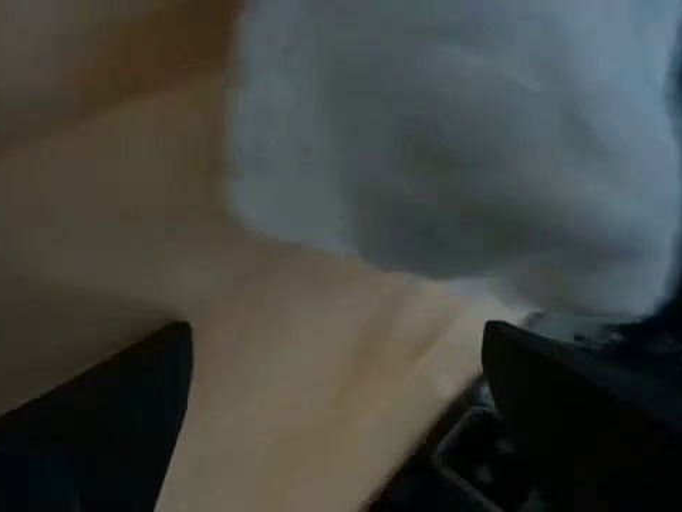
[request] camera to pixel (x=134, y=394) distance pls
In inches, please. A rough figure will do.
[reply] 3 in.
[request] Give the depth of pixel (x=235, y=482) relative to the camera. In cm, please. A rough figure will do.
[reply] 14 cm.
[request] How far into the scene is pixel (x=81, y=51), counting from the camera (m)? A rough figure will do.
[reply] 0.07 m.
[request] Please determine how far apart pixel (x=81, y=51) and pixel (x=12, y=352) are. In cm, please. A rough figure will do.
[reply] 6 cm.
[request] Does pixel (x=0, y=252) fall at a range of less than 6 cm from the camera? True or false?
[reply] False.
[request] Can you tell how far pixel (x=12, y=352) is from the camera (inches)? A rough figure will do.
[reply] 3 in.
